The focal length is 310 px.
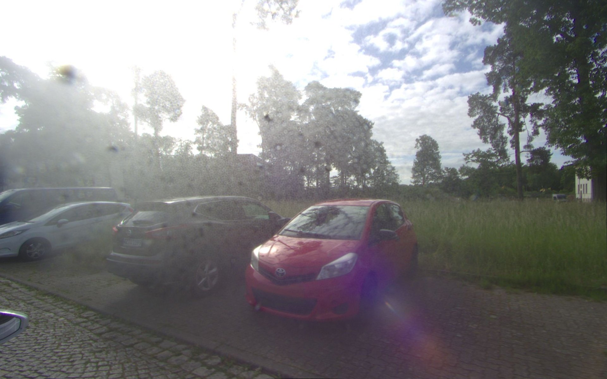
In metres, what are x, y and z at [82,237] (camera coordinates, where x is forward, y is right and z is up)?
(9.19, -6.55, -1.19)

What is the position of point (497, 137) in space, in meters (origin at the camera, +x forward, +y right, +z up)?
(40.43, 25.20, 7.27)

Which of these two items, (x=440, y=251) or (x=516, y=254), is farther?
(x=440, y=251)

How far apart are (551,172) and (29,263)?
1731 inches

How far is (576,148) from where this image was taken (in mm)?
24232

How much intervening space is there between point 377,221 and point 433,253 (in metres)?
3.01

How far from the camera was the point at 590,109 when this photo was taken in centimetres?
2047

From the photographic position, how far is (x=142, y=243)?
15.4 ft

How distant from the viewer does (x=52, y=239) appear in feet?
28.1

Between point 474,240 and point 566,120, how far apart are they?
23300 mm

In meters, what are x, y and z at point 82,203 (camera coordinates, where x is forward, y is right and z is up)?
(9.45, -6.73, -0.24)

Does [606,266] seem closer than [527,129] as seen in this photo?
Yes

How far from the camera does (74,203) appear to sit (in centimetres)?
937

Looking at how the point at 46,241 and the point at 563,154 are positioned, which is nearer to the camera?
the point at 46,241

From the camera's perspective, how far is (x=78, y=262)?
754cm

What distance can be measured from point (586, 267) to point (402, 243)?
3382 mm

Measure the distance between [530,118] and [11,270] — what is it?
155 ft

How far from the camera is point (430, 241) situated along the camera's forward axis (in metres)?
7.72

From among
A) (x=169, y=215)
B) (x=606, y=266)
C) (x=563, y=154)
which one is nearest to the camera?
(x=169, y=215)

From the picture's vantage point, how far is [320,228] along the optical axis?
585cm

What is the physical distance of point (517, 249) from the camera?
610 cm

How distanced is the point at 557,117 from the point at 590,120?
5534 mm

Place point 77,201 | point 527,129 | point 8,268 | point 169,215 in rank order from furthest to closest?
point 527,129 > point 77,201 > point 8,268 > point 169,215
